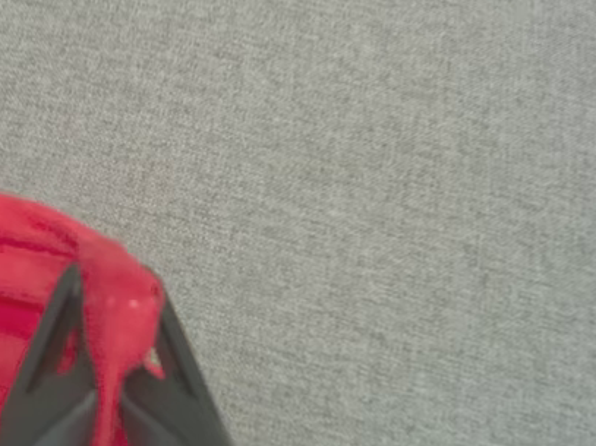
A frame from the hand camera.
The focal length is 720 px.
pixel column 541, row 351 range from camera (m): 0.197
pixel column 450, row 129 range from camera (m): 0.214
pixel column 429, row 262 range from camera (m): 0.197
